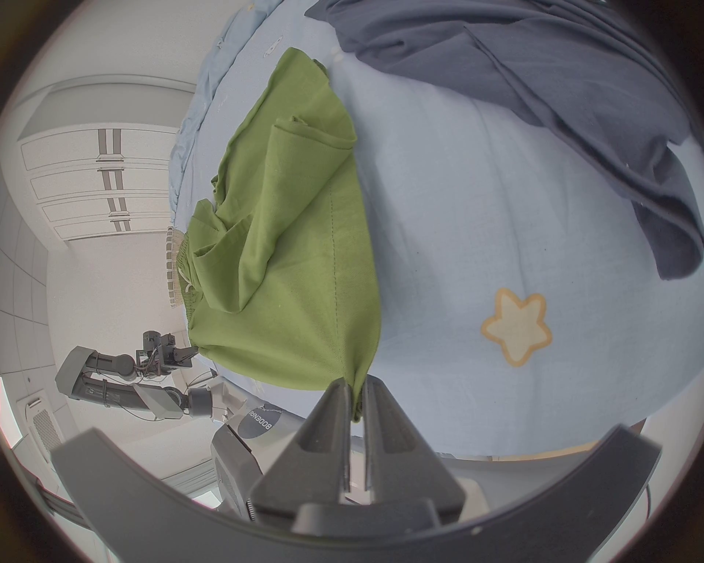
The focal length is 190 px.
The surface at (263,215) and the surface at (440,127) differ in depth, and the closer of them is the surface at (440,127).
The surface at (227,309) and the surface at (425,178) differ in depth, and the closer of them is the surface at (425,178).
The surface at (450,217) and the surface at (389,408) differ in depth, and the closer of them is the surface at (389,408).
